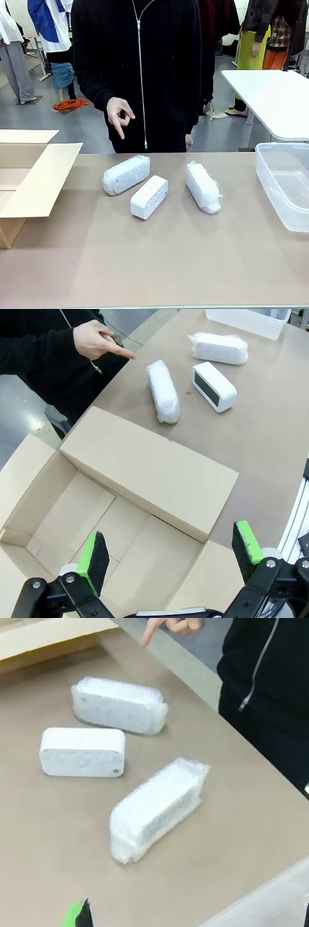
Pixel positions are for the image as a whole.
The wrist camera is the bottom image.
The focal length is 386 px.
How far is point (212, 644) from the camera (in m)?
2.662
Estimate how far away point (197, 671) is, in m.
2.409
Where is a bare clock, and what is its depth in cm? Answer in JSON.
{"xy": [82, 750], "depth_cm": 57.7}
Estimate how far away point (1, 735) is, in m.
0.670
